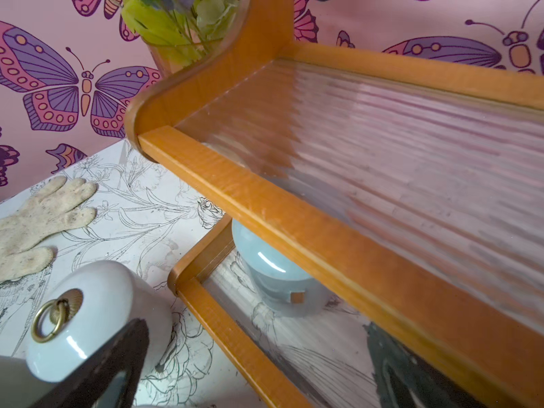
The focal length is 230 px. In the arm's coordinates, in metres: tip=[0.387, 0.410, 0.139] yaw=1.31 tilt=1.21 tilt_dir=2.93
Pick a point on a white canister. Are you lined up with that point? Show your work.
White canister: at (93, 318)
Where the gripper would land if lowered straight down: (276, 373)
Gap right in the picture ~ -0.114 m
Gap up in the picture ~ 0.021 m
Picture right, in the arm's axes = (cos(yaw), sin(yaw)) = (cos(1.31), sin(1.31)) = (0.258, 0.966)
Picture up, in the arm's axes = (-sin(yaw), cos(yaw)) = (-0.966, 0.258)
Move = gap right * picture right + gap up * picture up = -0.114 * (0.258, 0.966) + 0.021 * (-0.966, 0.258) = (-0.050, -0.105) m
New position = tip + move = (0.387, 0.410) + (-0.050, -0.105) = (0.337, 0.305) m
Distance to move = sqrt((-0.050)**2 + (-0.105)**2) = 0.116 m
Lined up (within 0.02 m)? 0.116 >= 0.02, so no
